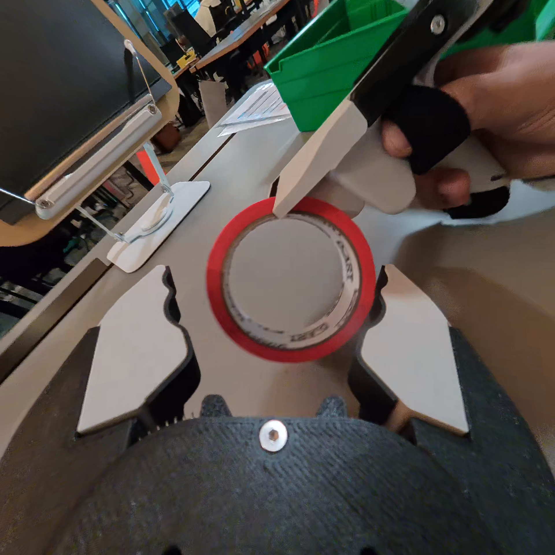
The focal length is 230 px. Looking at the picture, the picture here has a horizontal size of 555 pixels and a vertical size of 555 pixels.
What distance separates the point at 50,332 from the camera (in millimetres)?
417

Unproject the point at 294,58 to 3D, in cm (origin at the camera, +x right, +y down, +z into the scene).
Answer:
(2.1, -27.7, 29.4)

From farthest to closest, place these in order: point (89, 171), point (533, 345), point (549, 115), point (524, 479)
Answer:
point (89, 171)
point (533, 345)
point (549, 115)
point (524, 479)

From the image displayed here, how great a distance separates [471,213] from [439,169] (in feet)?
0.153

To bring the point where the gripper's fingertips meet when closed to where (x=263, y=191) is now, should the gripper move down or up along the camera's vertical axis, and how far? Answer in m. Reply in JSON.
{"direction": "up", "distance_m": 0.119}

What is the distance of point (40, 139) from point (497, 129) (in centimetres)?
44.0

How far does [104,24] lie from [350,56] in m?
0.330

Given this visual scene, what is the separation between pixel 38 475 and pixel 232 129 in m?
0.676

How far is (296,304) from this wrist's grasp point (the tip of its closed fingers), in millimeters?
32

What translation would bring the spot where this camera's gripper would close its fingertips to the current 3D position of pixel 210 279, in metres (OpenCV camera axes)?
(-0.035, 0.011, -0.015)

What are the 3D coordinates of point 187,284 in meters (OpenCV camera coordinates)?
(-0.117, 0.009, 0.303)

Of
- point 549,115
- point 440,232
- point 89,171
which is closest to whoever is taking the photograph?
point 549,115

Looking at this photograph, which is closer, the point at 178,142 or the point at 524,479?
the point at 524,479

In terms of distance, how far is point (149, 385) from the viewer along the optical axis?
0.209 feet

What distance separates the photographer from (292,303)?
0.420 ft

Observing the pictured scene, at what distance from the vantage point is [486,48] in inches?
4.39

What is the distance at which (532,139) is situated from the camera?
0.112 meters

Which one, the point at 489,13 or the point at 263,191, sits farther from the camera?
the point at 263,191

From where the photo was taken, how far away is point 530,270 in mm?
147

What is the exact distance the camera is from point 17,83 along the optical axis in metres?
0.274

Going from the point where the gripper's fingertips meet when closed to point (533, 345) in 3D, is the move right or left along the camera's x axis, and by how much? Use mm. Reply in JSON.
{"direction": "right", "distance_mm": 142}

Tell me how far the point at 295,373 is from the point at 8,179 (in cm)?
38.7

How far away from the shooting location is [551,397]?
11.5cm

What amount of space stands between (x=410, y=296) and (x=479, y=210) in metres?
0.112

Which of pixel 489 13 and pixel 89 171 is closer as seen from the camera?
pixel 489 13

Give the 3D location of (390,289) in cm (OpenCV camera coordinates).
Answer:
(4.9, 0.5, 10.1)

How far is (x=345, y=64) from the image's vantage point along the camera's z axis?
26.7cm
